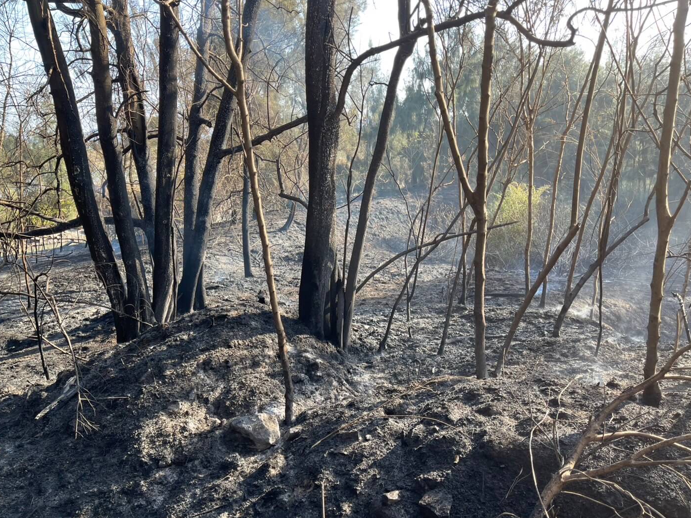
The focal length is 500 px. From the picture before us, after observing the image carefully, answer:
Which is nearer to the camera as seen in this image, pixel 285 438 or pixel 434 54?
pixel 434 54

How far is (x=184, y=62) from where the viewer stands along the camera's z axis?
6945 millimetres

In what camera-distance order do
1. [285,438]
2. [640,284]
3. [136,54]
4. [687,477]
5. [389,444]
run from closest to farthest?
1. [687,477]
2. [389,444]
3. [285,438]
4. [136,54]
5. [640,284]

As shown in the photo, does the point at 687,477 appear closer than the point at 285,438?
Yes

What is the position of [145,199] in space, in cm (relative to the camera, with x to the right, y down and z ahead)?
(-212, -63, 522)

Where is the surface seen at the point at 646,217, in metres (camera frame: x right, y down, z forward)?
(2.35, -0.33, 3.92)

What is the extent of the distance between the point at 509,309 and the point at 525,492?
4139 millimetres

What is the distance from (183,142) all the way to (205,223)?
95 cm

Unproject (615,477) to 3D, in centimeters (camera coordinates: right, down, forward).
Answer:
(104, 84, 192)

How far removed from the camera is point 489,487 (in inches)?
81.6

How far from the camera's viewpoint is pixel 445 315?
584 cm

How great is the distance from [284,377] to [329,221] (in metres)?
1.56

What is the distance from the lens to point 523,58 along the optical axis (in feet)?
14.5

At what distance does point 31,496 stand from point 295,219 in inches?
516

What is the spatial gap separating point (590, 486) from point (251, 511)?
1.49 m

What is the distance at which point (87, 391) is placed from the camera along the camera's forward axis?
10.8ft

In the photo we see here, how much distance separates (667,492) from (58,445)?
331 centimetres

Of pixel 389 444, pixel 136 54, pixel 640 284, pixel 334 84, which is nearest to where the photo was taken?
pixel 389 444

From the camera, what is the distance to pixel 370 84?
137 inches

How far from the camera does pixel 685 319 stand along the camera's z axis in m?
3.08

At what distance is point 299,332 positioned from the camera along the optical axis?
4097 mm

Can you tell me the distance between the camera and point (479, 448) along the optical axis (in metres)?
2.24

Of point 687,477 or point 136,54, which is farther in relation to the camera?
point 136,54
